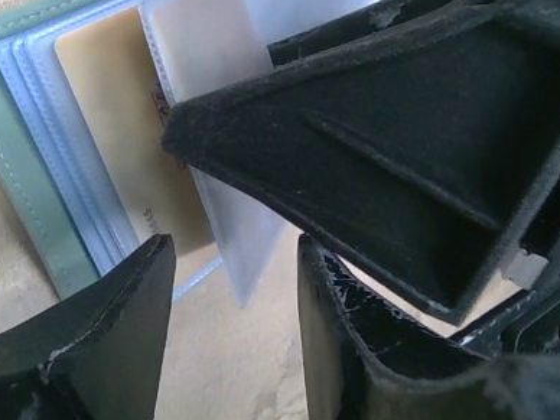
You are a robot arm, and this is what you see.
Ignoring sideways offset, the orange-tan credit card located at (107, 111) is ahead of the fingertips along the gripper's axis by 4.1 cm.
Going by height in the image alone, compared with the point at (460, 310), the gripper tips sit higher.
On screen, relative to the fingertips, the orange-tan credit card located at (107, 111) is higher.
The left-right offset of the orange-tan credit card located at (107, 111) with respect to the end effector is 3.9 cm left.
